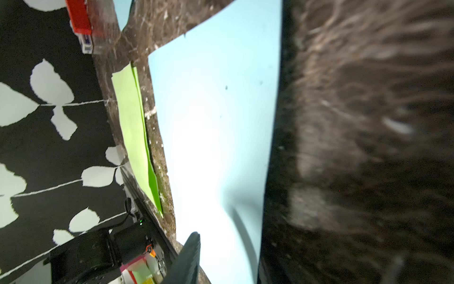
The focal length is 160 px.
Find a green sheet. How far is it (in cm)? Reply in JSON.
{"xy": [125, 79], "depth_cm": 22.6}
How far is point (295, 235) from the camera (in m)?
0.075
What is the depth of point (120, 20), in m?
0.184
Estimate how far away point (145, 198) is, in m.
0.341
